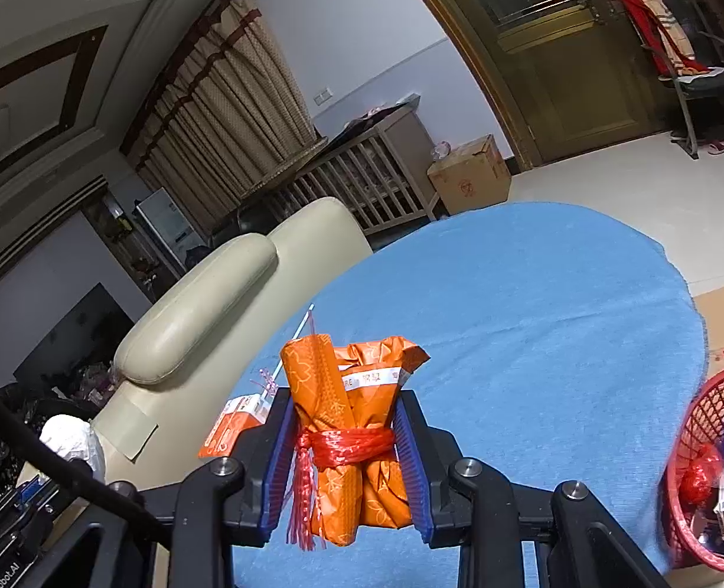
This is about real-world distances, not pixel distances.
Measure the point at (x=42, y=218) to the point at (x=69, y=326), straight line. I'd say 1.42m.
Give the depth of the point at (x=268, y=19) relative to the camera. 2.45m or so.
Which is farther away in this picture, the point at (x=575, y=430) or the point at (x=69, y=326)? The point at (x=69, y=326) is further away.
